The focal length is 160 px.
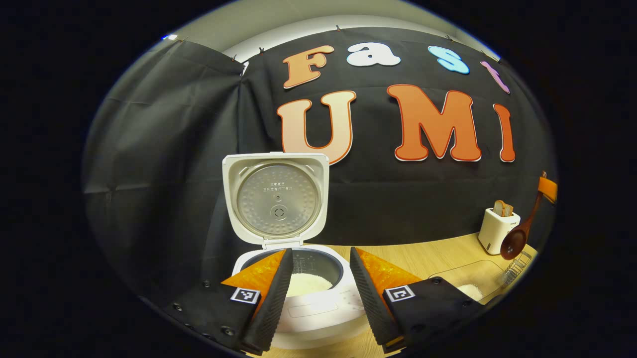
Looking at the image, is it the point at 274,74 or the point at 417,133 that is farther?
the point at 274,74

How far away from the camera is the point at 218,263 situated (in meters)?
0.545

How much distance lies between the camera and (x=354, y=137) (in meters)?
0.501

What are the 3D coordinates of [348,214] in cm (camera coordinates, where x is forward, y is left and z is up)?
(56.6, -11.6, -13.6)

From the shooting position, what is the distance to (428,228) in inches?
19.27

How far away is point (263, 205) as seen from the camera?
0.352m

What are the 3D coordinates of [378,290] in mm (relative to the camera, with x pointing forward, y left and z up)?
(70, -38, -76)

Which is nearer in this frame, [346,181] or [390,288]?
[390,288]

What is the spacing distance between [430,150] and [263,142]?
722 mm

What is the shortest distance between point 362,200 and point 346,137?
0.819ft

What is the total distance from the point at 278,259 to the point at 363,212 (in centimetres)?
47.0

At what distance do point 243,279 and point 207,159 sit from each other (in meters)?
0.693

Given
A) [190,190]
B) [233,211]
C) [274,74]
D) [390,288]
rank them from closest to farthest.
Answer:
[390,288] < [233,211] < [190,190] < [274,74]

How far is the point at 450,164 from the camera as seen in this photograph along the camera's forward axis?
0.401m

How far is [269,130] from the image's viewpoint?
693 mm

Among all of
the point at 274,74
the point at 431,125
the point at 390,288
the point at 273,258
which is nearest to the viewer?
the point at 390,288

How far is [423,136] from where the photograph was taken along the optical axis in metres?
0.414

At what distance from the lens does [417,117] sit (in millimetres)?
404

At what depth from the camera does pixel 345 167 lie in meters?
0.529

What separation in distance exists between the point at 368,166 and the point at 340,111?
0.239 metres

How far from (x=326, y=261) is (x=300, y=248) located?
0.075 metres

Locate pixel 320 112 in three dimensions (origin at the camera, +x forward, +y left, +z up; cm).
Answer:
(54.5, -1.3, 29.4)

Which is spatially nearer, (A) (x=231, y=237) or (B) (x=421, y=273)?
(B) (x=421, y=273)
